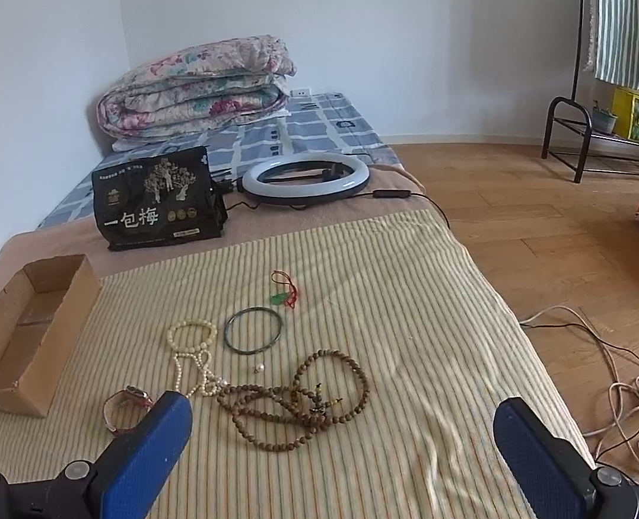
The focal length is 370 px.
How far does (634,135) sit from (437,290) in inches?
77.08

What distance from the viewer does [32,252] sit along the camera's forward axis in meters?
0.640

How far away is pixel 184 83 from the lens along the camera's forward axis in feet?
3.723

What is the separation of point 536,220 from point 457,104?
0.897 meters

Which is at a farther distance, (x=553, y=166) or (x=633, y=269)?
(x=553, y=166)

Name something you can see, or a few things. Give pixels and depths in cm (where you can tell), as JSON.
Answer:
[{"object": "brown bead necklace", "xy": [301, 405]}, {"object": "red-strap watch", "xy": [126, 408], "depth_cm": 33.3}, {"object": "tiny pearl", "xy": [260, 368], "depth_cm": 36.7}, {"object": "dark bangle", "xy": [254, 331]}, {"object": "pearl strand", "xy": [193, 352]}, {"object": "empty open cardboard box", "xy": [25, 334], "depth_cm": 42.4}]

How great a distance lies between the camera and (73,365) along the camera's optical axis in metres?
0.382

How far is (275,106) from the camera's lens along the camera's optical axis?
1250 mm

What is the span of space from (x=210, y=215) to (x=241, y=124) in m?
0.802

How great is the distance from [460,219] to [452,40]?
104.9 cm

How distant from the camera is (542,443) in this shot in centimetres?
6.9

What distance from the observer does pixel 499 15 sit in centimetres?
143.1

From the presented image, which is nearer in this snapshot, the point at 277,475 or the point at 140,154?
the point at 277,475

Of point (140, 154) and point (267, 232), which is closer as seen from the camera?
point (267, 232)

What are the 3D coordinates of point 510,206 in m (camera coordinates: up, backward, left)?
(0.216, -1.266, -0.732)

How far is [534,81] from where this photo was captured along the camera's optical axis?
5.408 feet

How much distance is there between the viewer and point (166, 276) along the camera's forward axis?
0.514m

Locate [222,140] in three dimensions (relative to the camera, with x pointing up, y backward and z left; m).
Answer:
(0.387, -1.109, 0.315)
